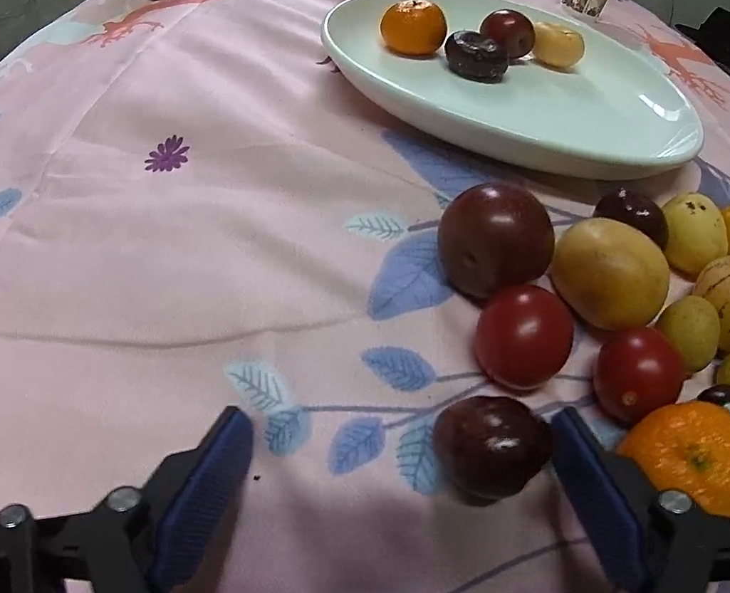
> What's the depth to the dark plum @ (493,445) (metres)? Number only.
0.097
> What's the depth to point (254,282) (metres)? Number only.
0.150
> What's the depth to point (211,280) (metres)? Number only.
0.150
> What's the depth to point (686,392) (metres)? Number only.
0.128
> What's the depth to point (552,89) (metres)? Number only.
0.255
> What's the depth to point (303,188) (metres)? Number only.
0.179
